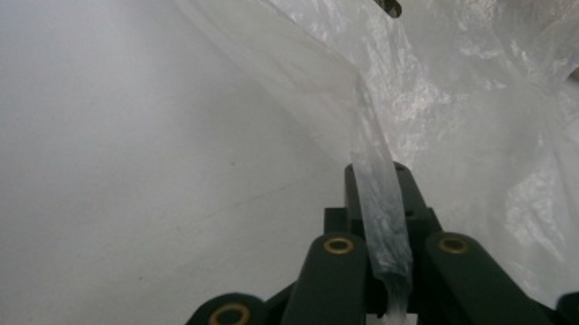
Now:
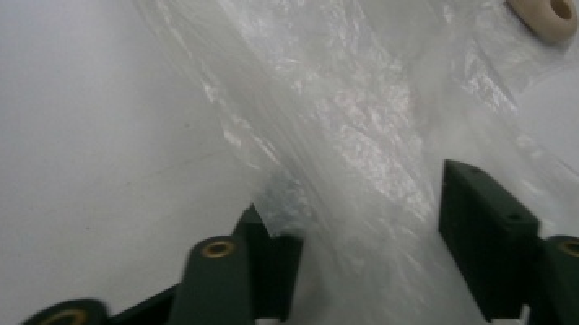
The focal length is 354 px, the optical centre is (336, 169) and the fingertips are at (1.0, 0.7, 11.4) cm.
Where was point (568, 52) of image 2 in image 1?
out of view
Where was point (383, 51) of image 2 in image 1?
[430, 85]
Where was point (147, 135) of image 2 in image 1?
[193, 175]
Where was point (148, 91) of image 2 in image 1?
[190, 127]
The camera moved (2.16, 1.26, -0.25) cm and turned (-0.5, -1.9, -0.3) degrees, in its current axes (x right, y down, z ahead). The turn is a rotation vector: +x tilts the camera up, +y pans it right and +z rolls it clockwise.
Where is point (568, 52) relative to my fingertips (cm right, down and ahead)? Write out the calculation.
Same point in image 1: out of view, so can't triangulate
Depth ≈ 15.4 cm
Right of the camera = (x - centre x) × depth / focal length = (568 - 336) × 15.4 / 354 = 10.1 cm
Down from the camera = (y - centre y) × depth / focal length = (52 - 169) × 15.4 / 354 = -5.1 cm
Offset = (right, down, depth) - fingertips = (10.1, -5.1, 15.4) - (1.0, 0.7, 11.4) = (9.1, -5.8, 4.0) cm
Between the fingers? no
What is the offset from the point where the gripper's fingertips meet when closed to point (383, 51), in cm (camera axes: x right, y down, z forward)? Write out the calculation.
Same point in image 1: (430, 85)
Lens distortion: small
Without the rotation = (430, 85) rotated by (0.5, 1.9, 0.3) degrees = (443, 81)
Shift in x = 443 - 383 = 60 px
Pixels from centre = 443 - 336 = 107 px
Depth = (focal length × move right - pixels from centre × move ahead) / shift = (354 × 2.16 - 107 × (-0.25)) / 60 = (764.64 - (-26.75)) / 60 = 791.39 / 60 = 13.2 cm
Right of the camera = (x - centre x) × depth / focal length = (383 - 336) × 13.2 / 354 = 1.8 cm
Down from the camera = (y - centre y) × depth / focal length = (51 - 169) × 13.2 / 354 = -4.4 cm
Offset = (right, down, depth) - fingertips = (1.8, -4.4, 13.2) - (1.0, 0.7, 11.4) = (0.8, -5.1, 1.8) cm
Between the fingers? no
